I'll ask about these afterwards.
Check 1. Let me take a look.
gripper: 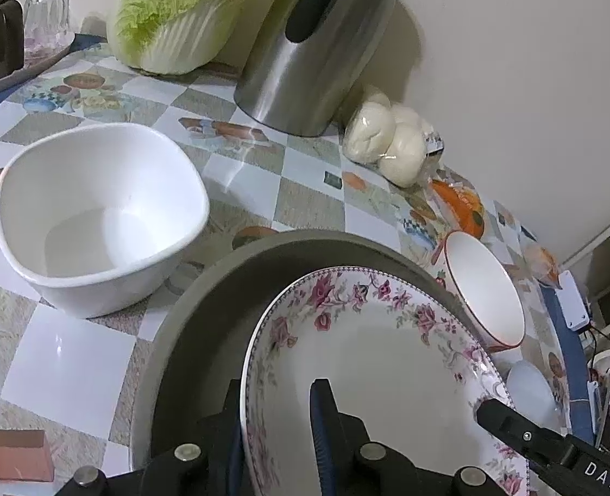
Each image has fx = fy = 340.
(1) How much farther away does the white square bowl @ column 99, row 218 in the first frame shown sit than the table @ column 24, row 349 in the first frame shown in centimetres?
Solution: 6.9 cm.
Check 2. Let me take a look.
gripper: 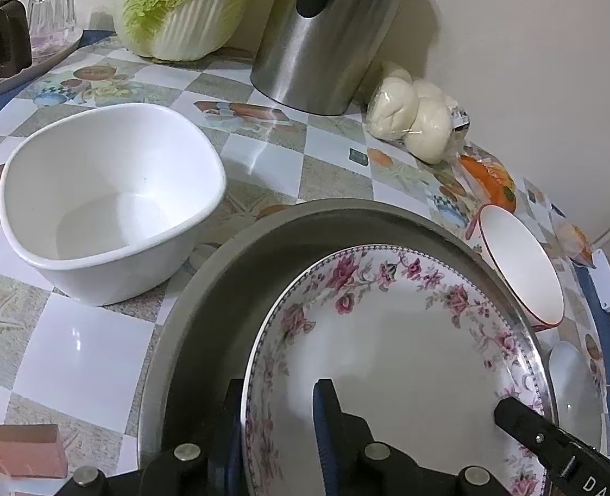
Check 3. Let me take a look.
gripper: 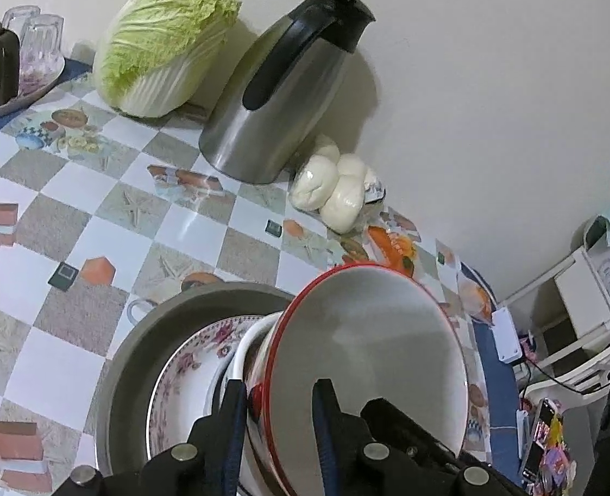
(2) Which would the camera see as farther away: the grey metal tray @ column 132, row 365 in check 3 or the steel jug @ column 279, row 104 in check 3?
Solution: The steel jug.
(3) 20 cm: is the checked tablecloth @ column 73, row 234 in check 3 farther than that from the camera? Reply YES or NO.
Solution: YES.
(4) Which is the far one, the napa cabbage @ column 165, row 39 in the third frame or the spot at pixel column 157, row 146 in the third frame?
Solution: The spot at pixel column 157, row 146 in the third frame.
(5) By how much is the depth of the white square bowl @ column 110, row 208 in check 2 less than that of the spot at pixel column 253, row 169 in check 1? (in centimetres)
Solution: 10.7 cm.
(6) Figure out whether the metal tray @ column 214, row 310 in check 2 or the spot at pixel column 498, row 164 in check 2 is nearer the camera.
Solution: The metal tray @ column 214, row 310 in check 2.
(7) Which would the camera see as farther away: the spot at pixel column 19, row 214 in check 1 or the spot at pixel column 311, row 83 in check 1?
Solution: The spot at pixel column 311, row 83 in check 1.
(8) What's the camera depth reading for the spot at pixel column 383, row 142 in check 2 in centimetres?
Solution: 36.8 cm.
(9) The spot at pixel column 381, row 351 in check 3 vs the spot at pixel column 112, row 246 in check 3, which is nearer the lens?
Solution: The spot at pixel column 381, row 351 in check 3.
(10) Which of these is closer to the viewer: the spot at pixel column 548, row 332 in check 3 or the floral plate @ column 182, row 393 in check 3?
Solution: The floral plate @ column 182, row 393 in check 3.
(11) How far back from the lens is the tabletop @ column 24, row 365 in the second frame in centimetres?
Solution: 11.6 cm.
